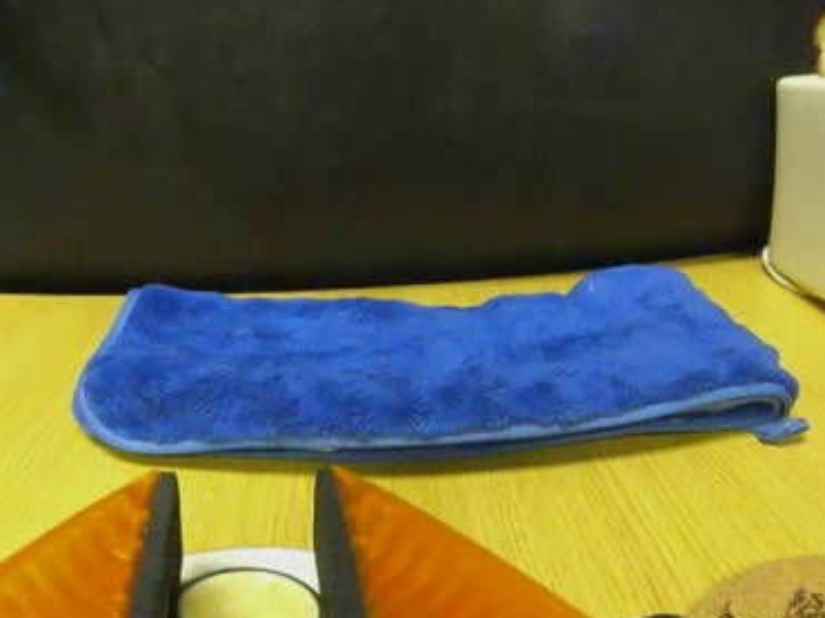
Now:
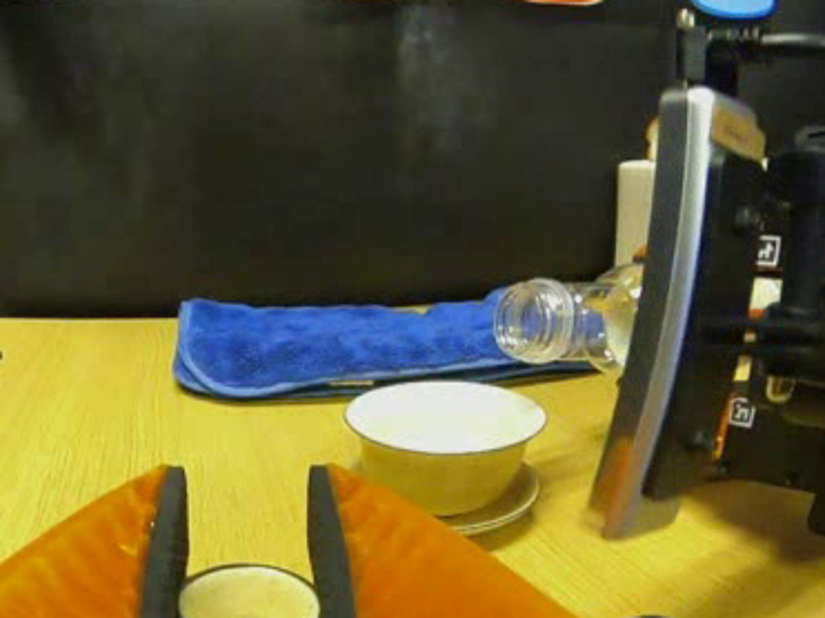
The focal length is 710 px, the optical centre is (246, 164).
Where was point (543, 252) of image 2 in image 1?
[670, 208]
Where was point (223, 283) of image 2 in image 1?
[224, 250]
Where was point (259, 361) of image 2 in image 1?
[161, 404]
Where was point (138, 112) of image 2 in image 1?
[92, 36]
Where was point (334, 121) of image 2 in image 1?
[353, 29]
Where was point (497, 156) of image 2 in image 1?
[597, 71]
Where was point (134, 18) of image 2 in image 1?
out of view
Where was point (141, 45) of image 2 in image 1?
out of view
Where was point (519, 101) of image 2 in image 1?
out of view
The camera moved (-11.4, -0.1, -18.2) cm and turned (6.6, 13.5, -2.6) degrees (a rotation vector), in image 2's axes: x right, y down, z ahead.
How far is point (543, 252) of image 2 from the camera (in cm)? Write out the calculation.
Match in image 1: (670, 208)
Lens distortion: too large to triangulate
Depth by eye ≈ 66.5 cm
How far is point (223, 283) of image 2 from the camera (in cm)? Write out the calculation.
Match in image 1: (224, 250)
Lens distortion: too large to triangulate
Depth by eye ≈ 65.4 cm
